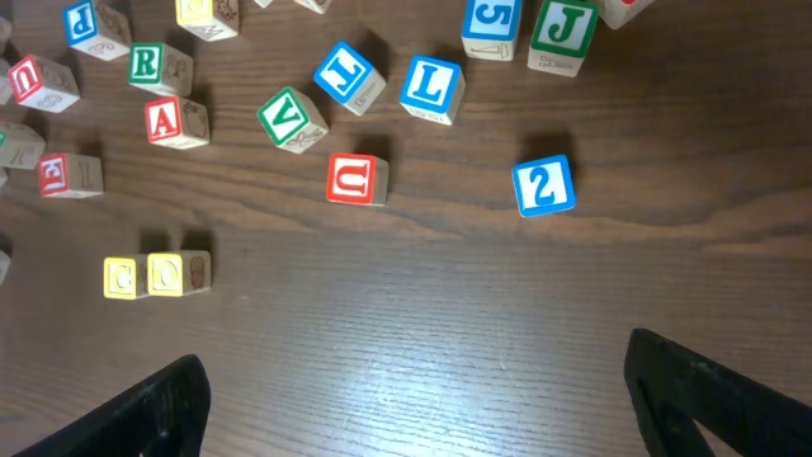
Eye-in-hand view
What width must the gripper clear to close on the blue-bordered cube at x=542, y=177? 3.0 cm
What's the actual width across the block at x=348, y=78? 3.9 cm
